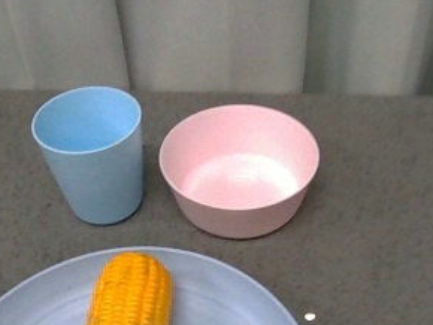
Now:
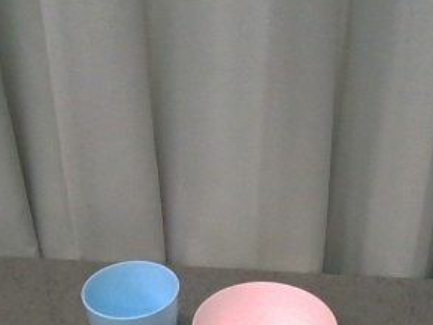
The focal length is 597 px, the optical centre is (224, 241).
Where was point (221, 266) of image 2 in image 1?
[192, 89]
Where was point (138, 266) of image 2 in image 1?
[94, 93]
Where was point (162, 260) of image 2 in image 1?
[124, 85]
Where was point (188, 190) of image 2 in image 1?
[149, 1]
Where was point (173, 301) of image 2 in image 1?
[136, 131]
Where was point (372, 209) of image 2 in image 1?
[359, 17]
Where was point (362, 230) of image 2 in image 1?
[346, 42]
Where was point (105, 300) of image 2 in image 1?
[59, 133]
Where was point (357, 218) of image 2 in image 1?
[342, 28]
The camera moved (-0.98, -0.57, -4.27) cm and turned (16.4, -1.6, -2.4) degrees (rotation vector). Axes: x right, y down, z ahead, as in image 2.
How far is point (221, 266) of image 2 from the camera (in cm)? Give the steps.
In image 1: (192, 89)
Lens distortion: small
With the camera's turn undone = (192, 89) rotated by (-16.4, 1.6, 2.4) degrees = (212, 262)
Disparity in x = 212 - 221 = -9 px, too small to triangulate
Estimated depth ≈ 64.8 cm
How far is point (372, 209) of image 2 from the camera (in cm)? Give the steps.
In image 1: (359, 17)
Lens distortion: small
With the camera's turn undone = (359, 17) rotated by (-16.4, 1.6, 2.4) degrees = (373, 202)
Disparity in y = 202 - 209 = -7 px, too small to triangulate
Estimated depth ≈ 60.9 cm
